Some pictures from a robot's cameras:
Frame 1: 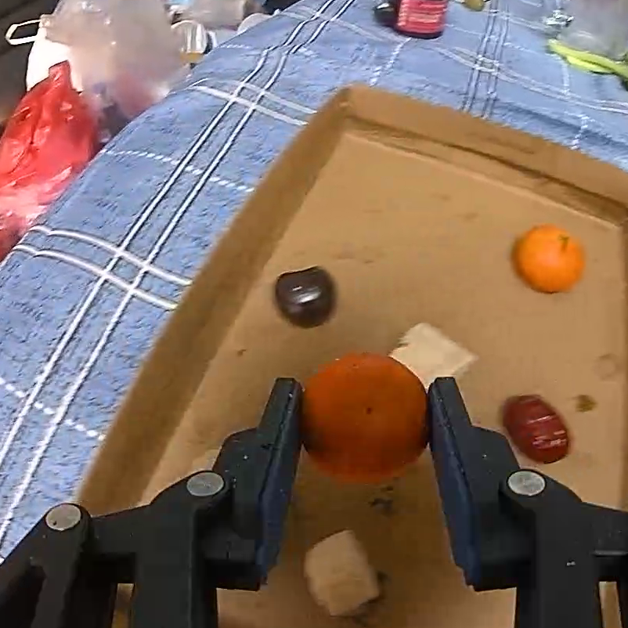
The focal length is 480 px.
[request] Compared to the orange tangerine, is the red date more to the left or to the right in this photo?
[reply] right
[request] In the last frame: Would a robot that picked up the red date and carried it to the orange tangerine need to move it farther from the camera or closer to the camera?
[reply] closer
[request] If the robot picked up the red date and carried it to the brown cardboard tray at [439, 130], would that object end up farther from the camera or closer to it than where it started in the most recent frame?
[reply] farther
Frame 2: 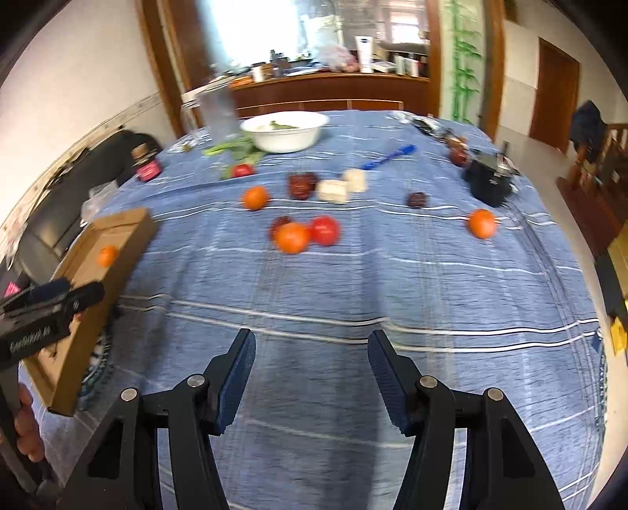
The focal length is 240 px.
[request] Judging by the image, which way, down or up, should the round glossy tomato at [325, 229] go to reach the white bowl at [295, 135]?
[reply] up
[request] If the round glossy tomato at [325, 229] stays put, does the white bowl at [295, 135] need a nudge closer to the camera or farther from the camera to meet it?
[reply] closer
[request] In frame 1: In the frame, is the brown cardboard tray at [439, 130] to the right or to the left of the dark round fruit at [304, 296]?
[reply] right
